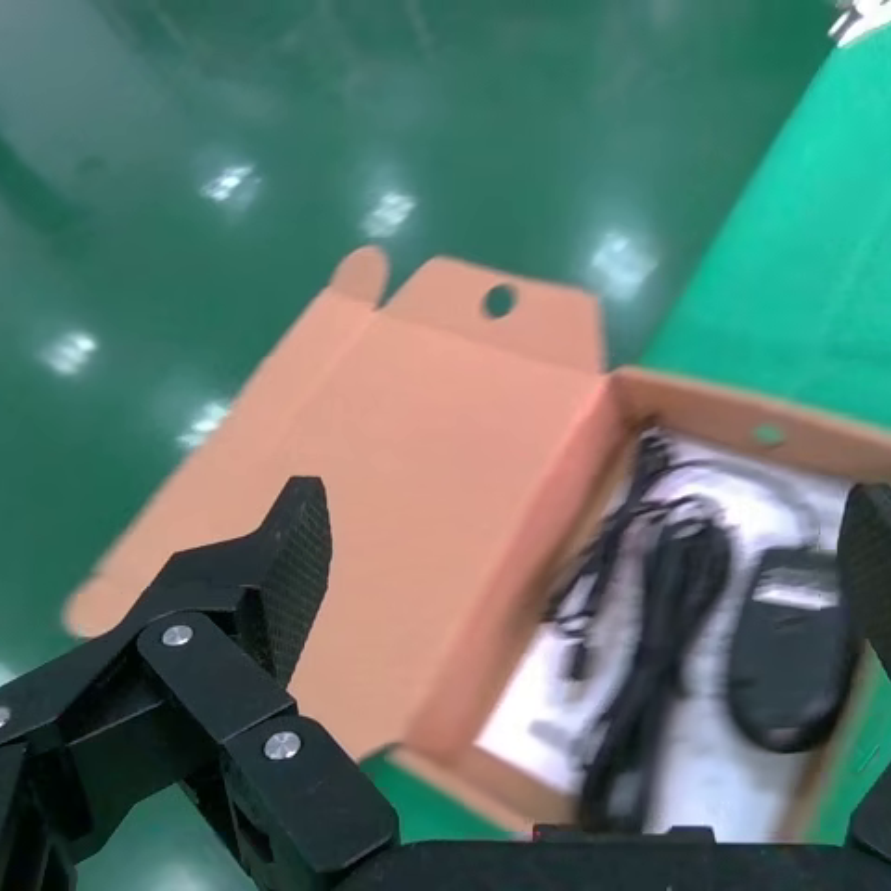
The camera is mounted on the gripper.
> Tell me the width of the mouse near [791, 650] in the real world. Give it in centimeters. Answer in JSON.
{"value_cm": 5}
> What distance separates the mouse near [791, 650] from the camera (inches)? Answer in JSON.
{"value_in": 14}
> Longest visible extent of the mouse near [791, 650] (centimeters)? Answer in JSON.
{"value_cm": 9}
